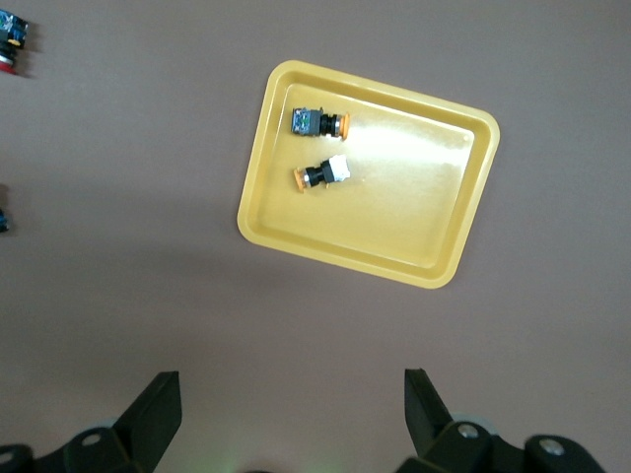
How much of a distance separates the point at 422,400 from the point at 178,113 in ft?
1.814

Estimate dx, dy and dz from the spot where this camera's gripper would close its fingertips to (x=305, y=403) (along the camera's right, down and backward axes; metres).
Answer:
(-0.010, 0.218, -0.473)

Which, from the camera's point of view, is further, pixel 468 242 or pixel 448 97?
pixel 468 242

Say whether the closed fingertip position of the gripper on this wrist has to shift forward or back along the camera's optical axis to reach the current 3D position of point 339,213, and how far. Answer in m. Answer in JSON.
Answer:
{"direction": "forward", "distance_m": 0.416}

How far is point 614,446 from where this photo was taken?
0.630 metres

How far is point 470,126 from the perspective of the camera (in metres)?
0.542

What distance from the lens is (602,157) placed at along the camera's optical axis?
550 millimetres

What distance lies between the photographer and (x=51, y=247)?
23.81 inches

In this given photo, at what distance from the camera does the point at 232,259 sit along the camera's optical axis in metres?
0.598

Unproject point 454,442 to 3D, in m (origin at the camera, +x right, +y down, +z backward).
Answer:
(0.036, 0.054, -0.100)

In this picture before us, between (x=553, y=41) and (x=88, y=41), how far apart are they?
0.661 meters

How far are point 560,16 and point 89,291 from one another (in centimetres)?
81.2

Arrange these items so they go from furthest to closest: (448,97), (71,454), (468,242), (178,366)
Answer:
1. (178,366)
2. (468,242)
3. (448,97)
4. (71,454)

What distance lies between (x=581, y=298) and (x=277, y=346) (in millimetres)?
483

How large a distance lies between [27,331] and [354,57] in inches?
26.96

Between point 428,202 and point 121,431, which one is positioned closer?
point 121,431

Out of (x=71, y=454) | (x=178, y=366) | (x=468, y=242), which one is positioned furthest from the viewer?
(x=178, y=366)

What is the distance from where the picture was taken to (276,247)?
565 millimetres

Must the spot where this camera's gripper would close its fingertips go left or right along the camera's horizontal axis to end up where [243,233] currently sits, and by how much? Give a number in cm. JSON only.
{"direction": "left", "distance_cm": 9.9}

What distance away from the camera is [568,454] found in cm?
9.1

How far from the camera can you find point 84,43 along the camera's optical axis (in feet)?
1.801

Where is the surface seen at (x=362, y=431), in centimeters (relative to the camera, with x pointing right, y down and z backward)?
(7.5, 32.7, -64.2)

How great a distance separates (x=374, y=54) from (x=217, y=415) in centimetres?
62.6

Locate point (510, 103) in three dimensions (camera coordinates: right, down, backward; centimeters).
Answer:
(27.6, -19.2, -54.2)

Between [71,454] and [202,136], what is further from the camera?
[202,136]

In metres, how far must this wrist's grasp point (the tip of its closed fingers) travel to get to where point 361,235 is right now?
0.432

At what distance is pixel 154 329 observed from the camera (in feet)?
2.046
